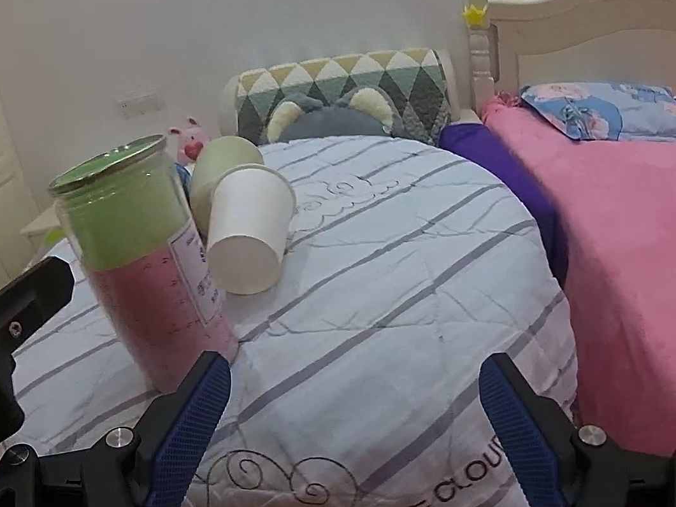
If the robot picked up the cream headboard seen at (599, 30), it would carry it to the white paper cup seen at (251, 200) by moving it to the left in the frame.
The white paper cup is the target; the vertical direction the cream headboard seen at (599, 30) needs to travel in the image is down.
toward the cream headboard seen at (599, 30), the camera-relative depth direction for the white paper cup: farther
